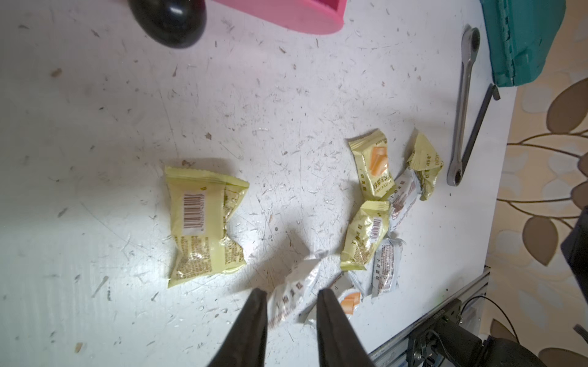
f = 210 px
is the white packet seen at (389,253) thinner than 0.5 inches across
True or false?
false
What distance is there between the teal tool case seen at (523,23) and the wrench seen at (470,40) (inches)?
3.5 inches
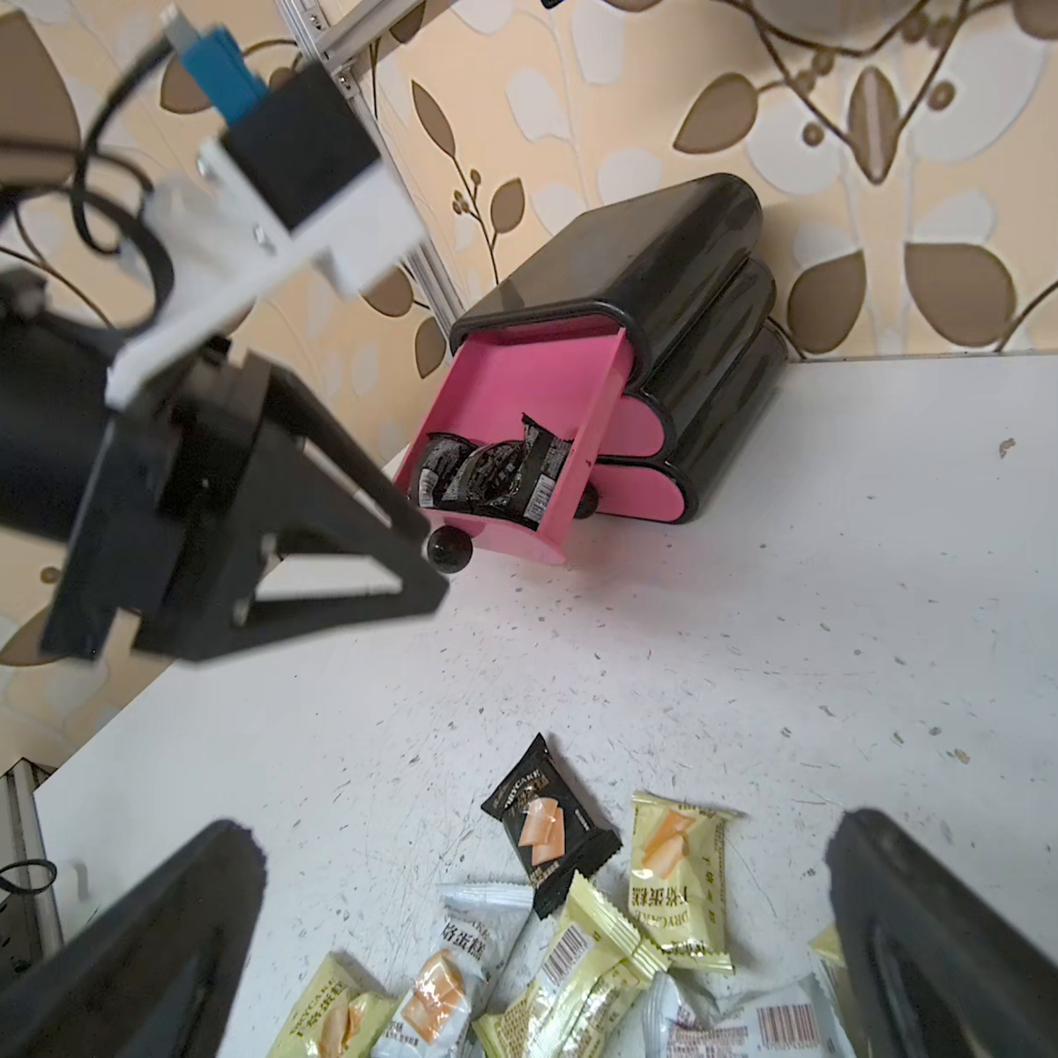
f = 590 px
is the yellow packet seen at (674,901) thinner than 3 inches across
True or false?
true
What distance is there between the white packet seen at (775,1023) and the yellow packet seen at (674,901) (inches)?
2.1 inches
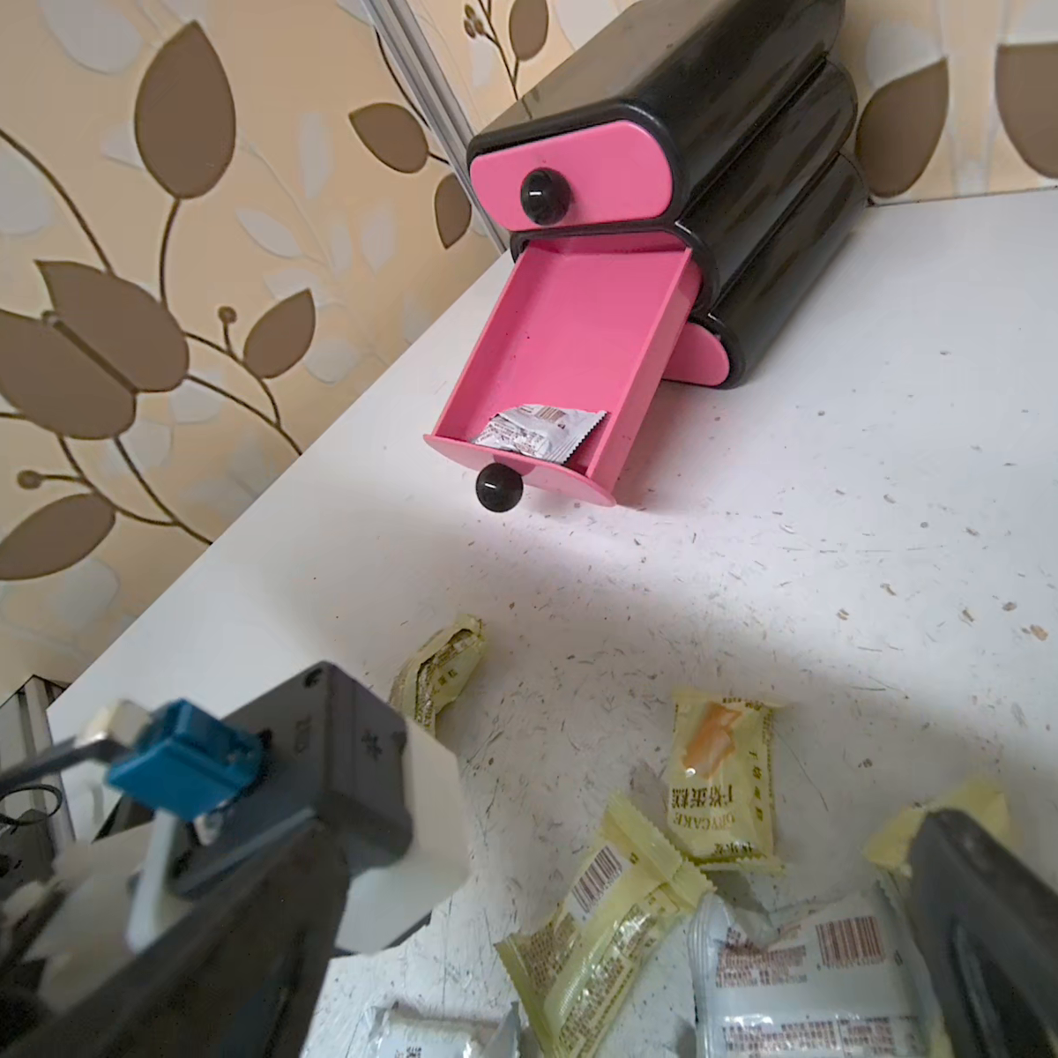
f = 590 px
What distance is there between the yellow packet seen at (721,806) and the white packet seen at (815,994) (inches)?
2.5 inches
